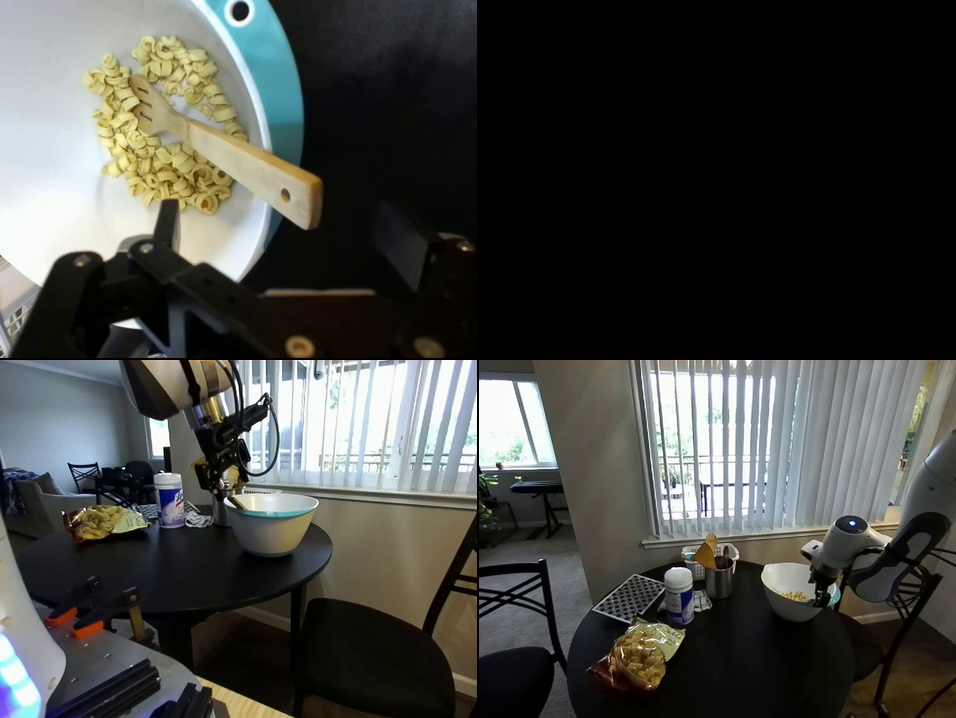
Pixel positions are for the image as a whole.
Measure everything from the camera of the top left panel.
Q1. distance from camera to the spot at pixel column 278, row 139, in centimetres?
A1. 20.2 centimetres.

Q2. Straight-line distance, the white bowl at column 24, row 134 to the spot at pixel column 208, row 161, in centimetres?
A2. That's roughly 18.5 centimetres.

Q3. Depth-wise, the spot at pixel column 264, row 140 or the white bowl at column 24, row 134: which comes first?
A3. The spot at pixel column 264, row 140 is closest.

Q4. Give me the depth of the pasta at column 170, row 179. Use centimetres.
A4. About 38.6 centimetres.

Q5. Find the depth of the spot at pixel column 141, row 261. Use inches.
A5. Depth: 4.2 inches.

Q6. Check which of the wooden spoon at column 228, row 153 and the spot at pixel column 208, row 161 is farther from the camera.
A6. I'd go with the spot at pixel column 208, row 161.

